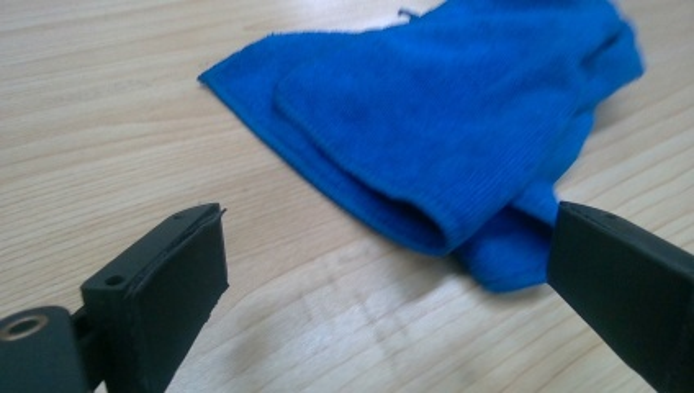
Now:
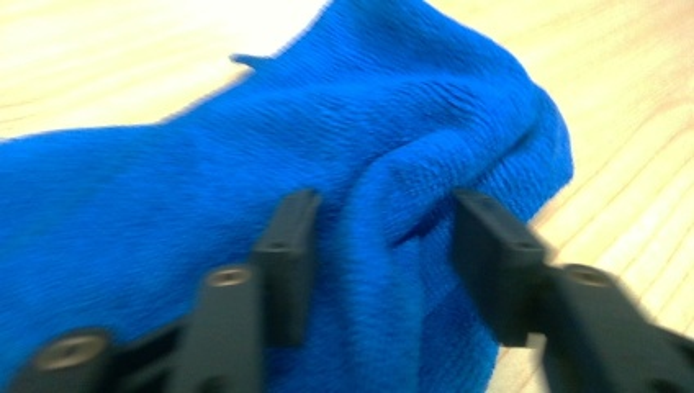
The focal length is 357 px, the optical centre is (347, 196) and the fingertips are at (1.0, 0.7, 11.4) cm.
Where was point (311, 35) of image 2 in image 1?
[452, 0]
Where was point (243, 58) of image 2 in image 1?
[405, 10]
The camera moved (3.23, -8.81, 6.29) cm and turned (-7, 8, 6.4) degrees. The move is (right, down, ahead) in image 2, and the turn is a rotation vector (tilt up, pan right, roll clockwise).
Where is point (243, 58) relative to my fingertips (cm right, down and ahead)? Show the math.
Match in image 1: (405, 10)
Lens distortion: small
Corrected for the turn = (405, 10) rotated by (7, -8, -6.4) degrees = (332, -50)
Parallax in y = -50 − 58 = -108 px
Pixels from centre = -50 − 196 = -246 px
Depth = (focal length × move down − pixels from centre × move ahead) / parallax = (357 × (-8.81) − (-246) × 6.29) / (-108) = (-3145.17 − (-1547.34)) / (-108) = -1597.83 / (-108) = 14.8 cm
Right of the camera = (x − centre x) × depth / focal length = (243 − 347) × 14.8 / 357 = -4.3 cm
Down from the camera = (y − centre y) × depth / focal length = (58 − 196) × 14.8 / 357 = -5.7 cm
From the fingertips = (right, down, depth) − fingertips = (-4.3, -5.7, 14.8) − (1.0, 0.7, 11.4) = (-5.3, -6.4, 3.4) cm
Between the fingers? no
